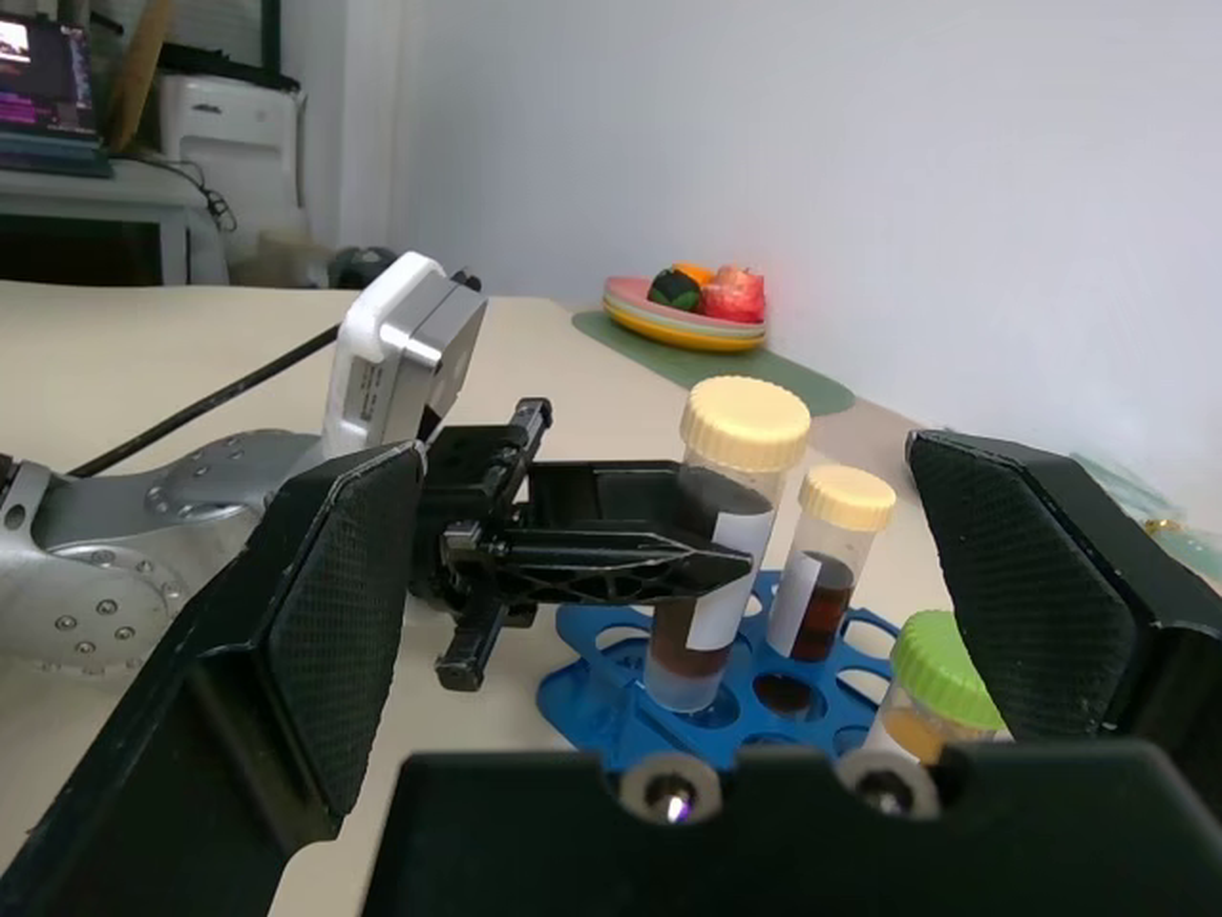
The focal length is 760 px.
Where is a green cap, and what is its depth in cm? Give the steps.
Location: (930, 660)
Opposite edges: (911, 618), (960, 723)
Apparent size = √((960 − 911)² + (723 − 618)²) = 116 px
Real size ≈ 2.8 cm
Depth = focal length × real size ÷ apparent size = 760 × 2.8 ÷ 116 = 18.3 cm
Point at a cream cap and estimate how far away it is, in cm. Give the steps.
Location: (749, 425)
Opposite edges: (686, 407), (807, 441)
Apparent size = √((807 − 686)² + (441 − 407)²) = 126 px
Real size ≈ 3.6 cm
Depth = focal length × real size ÷ apparent size = 760 × 3.6 ÷ 126 = 21.7 cm
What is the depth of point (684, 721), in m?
0.26
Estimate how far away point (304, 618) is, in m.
0.07
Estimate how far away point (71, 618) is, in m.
0.22
